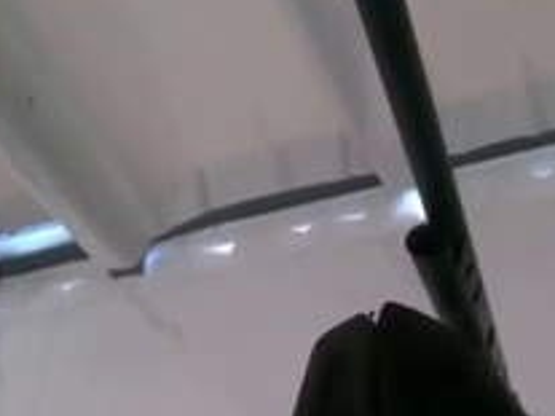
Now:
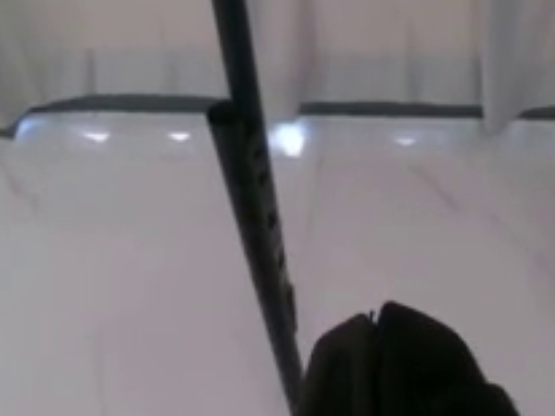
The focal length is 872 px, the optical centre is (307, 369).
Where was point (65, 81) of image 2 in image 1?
[181, 204]
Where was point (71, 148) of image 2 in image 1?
[199, 269]
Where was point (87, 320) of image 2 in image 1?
out of view
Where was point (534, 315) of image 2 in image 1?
out of view
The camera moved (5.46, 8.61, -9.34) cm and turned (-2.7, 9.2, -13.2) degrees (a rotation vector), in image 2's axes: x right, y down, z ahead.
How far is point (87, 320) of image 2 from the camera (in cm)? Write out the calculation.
Match in image 1: out of view, so can't triangulate
Estimated depth ≈ 137.0 cm
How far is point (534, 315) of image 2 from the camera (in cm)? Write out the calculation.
Match in image 1: out of view, so can't triangulate
Estimated depth ≈ 131.5 cm
